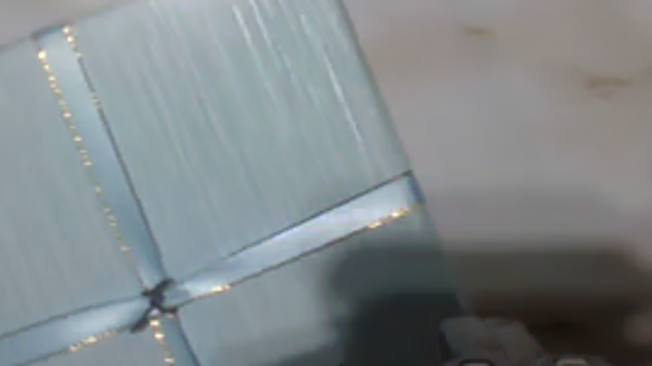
closer to camera (the spot at (536, 178) vs the spot at (347, 93)): The spot at (347, 93).
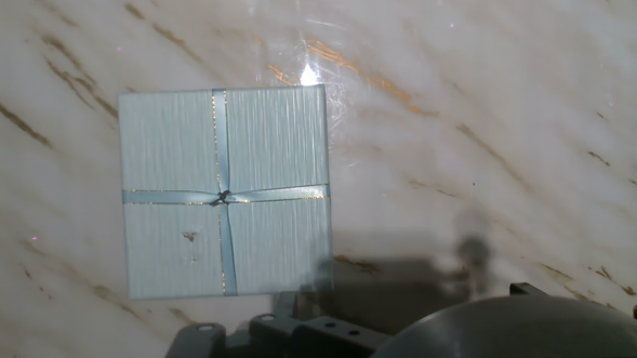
closer to camera (the spot at (565, 12) vs the spot at (252, 252)): The spot at (252, 252).
